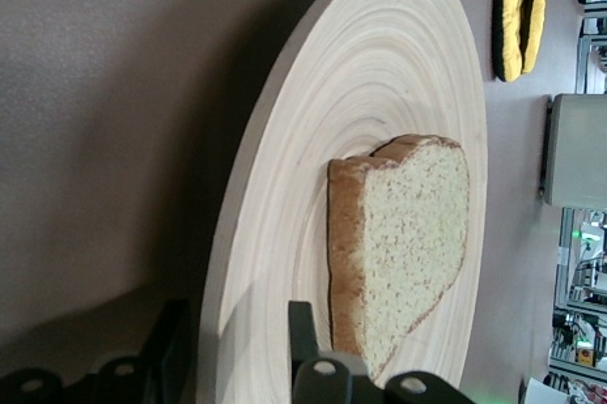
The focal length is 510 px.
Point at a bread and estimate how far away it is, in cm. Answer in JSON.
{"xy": [398, 213], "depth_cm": 27.1}
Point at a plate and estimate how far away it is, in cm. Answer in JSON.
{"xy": [377, 66], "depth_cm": 25.5}
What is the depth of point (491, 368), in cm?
76.8
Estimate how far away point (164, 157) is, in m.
0.178
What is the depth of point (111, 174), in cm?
16.0
